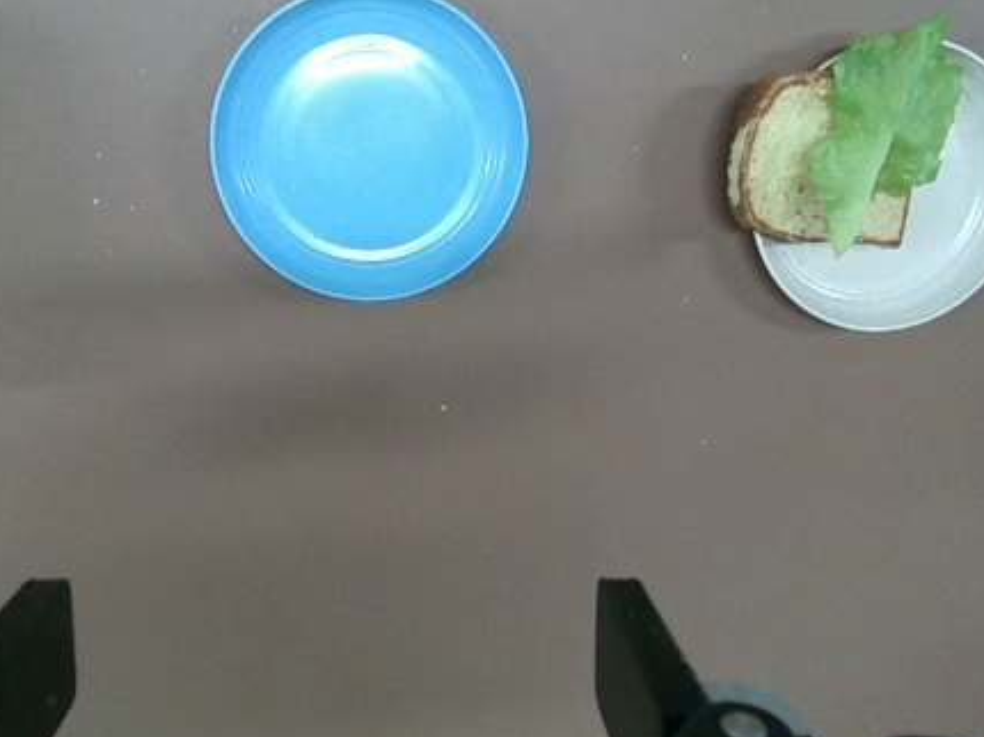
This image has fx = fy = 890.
**Give the depth of the blue plate @ column 369, row 143 relative to the camera. Reply in plain English.**
In camera coordinates, the blue plate @ column 369, row 143 has a depth of 57.2 cm.

**wrist cam: the blue plate @ column 369, row 143 above or below the jaws' center line, how far
Reply in plain English.**
Measured in the wrist cam image, the blue plate @ column 369, row 143's vertical distance from the end effector's aim line is 10.3 cm up.

